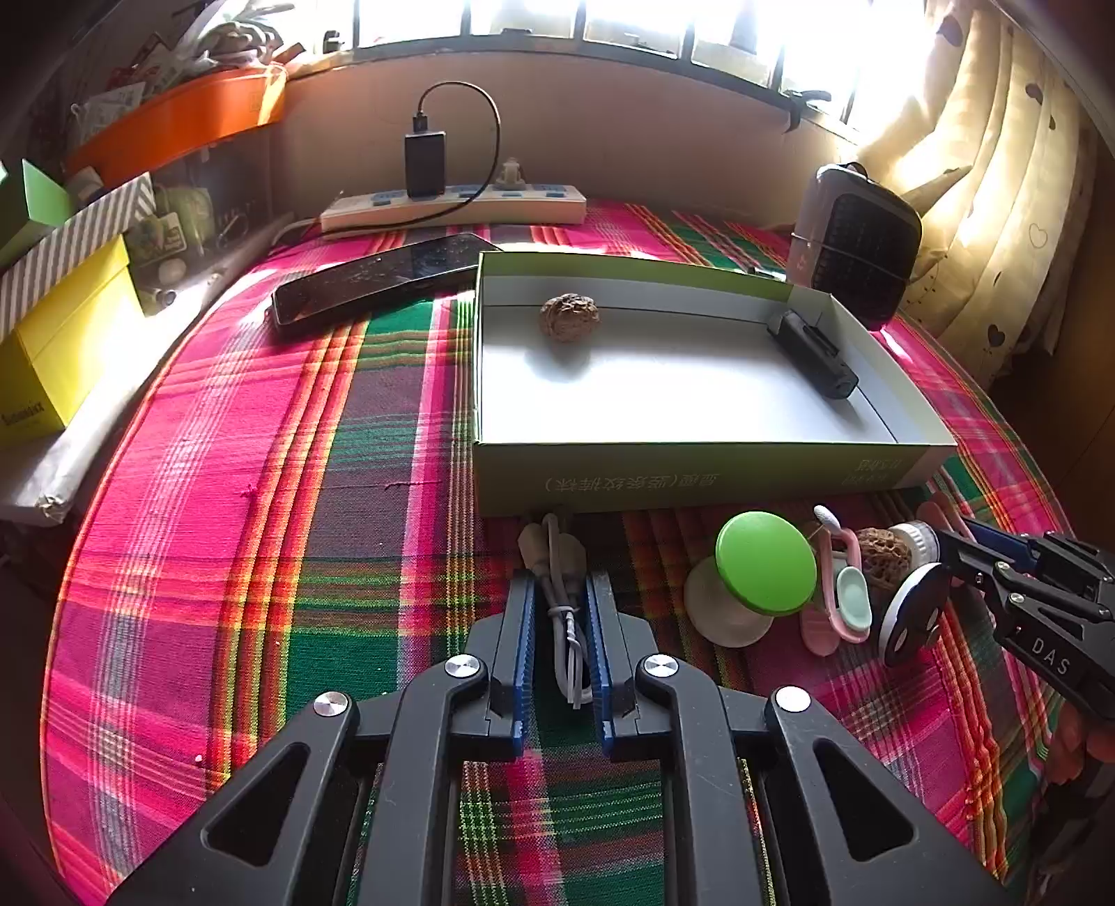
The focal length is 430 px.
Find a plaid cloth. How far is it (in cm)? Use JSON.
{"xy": [284, 536], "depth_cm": 13.1}
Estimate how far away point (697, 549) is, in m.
0.144
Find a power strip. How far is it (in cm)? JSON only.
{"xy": [536, 203], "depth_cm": 34.0}
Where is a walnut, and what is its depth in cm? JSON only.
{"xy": [571, 316], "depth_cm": 19.7}
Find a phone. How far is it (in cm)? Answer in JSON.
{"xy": [373, 284], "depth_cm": 23.0}
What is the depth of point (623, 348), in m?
0.215
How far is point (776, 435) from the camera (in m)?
0.187
